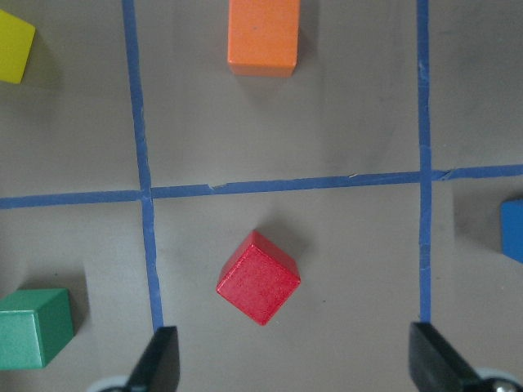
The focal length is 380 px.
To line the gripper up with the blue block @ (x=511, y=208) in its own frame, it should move 0.198 meters right and 0.029 meters up.
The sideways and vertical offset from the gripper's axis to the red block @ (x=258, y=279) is 0.016 meters left and 0.021 meters down.
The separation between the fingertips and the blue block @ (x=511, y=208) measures 0.259 meters.
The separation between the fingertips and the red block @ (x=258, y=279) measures 0.131 meters.
